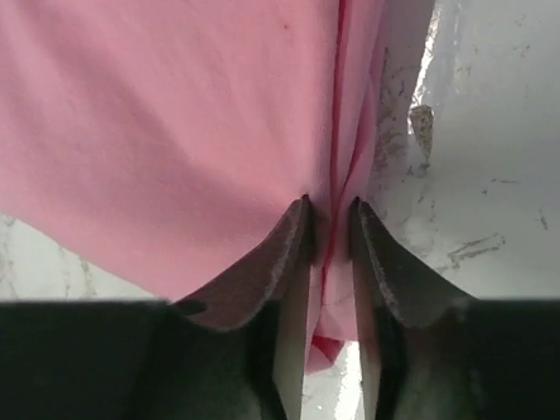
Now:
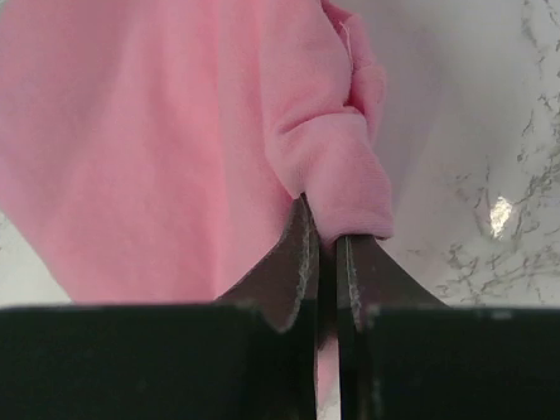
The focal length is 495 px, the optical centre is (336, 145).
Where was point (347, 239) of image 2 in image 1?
on the gripper
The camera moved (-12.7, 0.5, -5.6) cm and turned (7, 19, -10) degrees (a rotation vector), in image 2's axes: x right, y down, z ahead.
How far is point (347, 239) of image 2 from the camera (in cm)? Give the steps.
Match in image 1: it moves with the camera, so can't triangulate
Depth ≈ 11.1 cm
